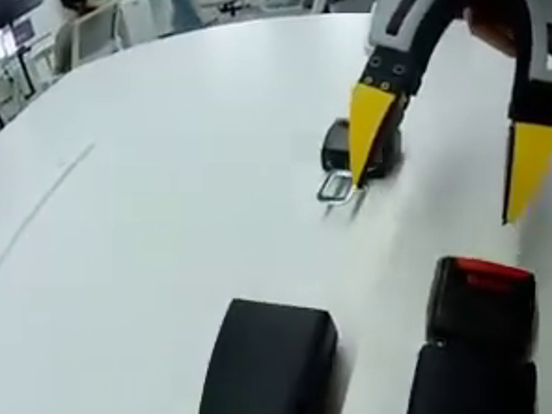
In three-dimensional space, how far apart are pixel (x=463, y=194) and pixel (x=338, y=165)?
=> About 0.088 meters.
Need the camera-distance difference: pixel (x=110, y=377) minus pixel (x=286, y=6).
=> About -1.837 meters.
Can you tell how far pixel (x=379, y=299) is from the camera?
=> About 0.196 meters.
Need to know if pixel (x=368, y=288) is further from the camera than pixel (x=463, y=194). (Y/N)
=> N.
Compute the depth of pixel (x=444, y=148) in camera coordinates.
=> About 0.283 meters.
